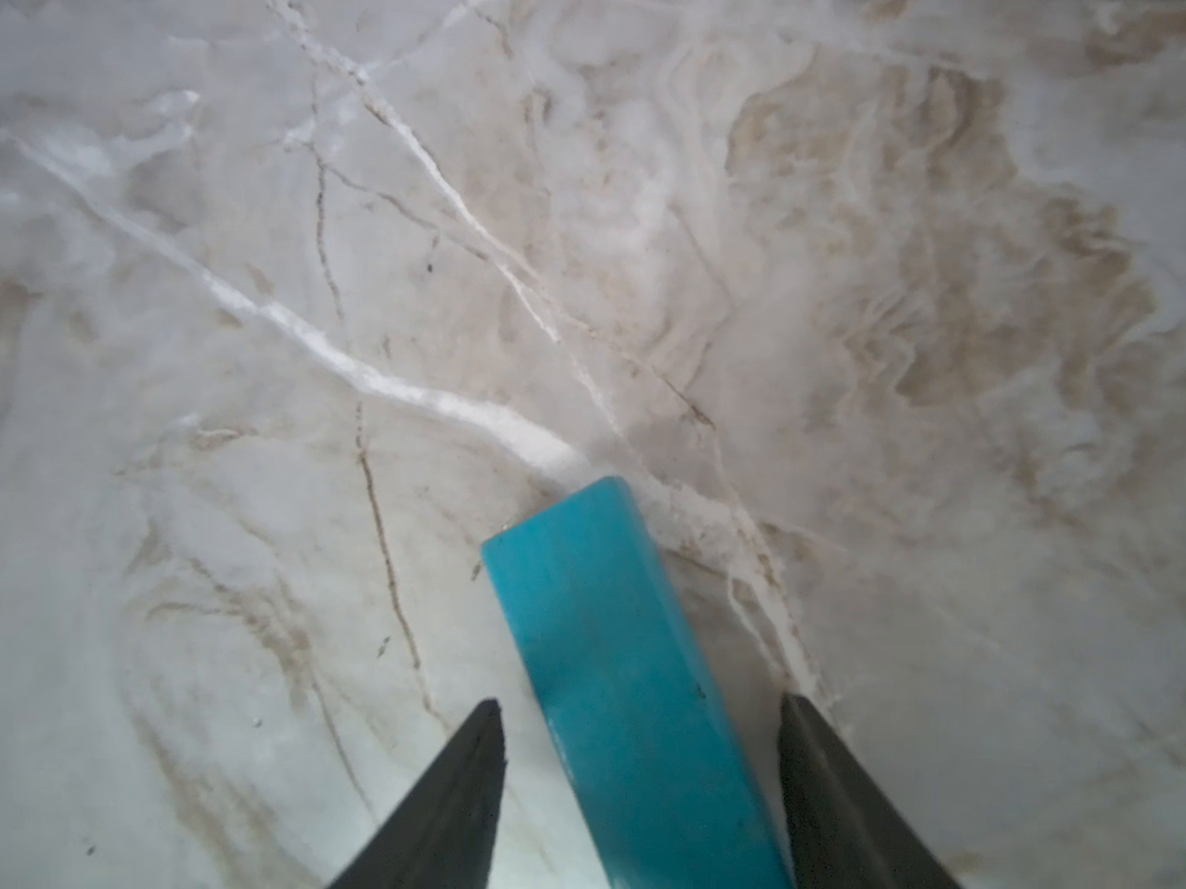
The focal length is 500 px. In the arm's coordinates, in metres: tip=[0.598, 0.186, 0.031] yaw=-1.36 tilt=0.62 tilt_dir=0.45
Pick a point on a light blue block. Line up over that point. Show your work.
Light blue block: at (636, 717)
Spot straight below the gripper: (647, 726)
Error right in the image ≈ 0.000 m
Error up in the image ≈ 0.006 m
Image right, in the arm's axes = (cos(yaw), sin(yaw)) = (cos(-1.36), sin(-1.36)) = (0.209, -0.978)
Image up, in the arm's axes = (-sin(yaw), cos(yaw)) = (0.978, 0.209)
Move = error right × image right + error up × image up = 0.000 × (0.209, -0.978) + 0.006 × (0.978, 0.209) = (0.006, 0.001) m
Target = tip + move = (0.598, 0.186) + (0.006, 0.001) = (0.604, 0.187) m
Distance to move = √(0.006² + 0.001²) = 0.006 m
Lined up before moving (within 0.02 m)? 0.006 < 0.02, so yes
